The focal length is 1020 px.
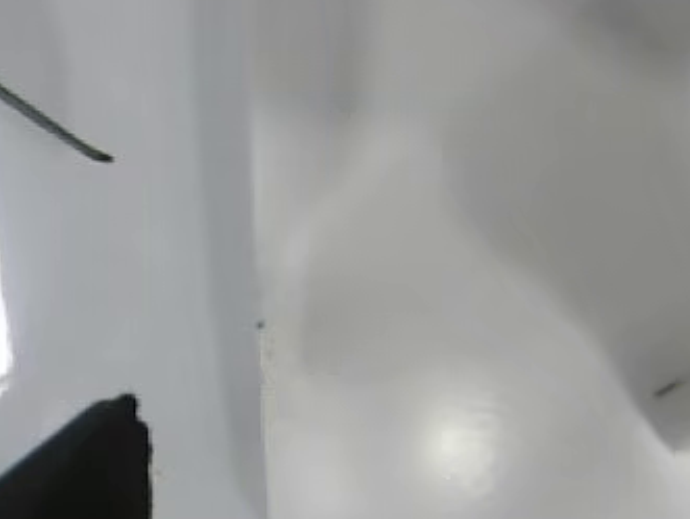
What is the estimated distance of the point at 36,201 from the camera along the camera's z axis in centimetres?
17.7

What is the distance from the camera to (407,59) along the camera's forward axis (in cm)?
12.6

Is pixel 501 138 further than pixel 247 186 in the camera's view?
No

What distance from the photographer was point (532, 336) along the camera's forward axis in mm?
131

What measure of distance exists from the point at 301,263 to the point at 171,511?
8.1cm

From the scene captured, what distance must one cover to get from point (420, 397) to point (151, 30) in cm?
7.1

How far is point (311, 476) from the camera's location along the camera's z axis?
5.74 inches

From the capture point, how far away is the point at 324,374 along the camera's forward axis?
139 mm

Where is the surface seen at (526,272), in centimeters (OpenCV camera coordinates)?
(2.3, 0.2, 12.8)

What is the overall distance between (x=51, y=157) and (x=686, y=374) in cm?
10.7

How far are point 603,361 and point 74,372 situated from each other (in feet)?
0.331

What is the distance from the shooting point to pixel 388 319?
0.135 meters

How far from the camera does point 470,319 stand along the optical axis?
0.132m

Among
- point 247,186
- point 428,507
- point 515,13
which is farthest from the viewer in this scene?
point 247,186

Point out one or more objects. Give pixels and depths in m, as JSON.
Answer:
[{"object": "white eraser", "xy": [495, 307], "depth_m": 0.131}]

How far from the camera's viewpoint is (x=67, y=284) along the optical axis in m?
0.182

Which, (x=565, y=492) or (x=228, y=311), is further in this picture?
(x=228, y=311)

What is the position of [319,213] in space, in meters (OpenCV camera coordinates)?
(-0.003, -0.006, 0.133)
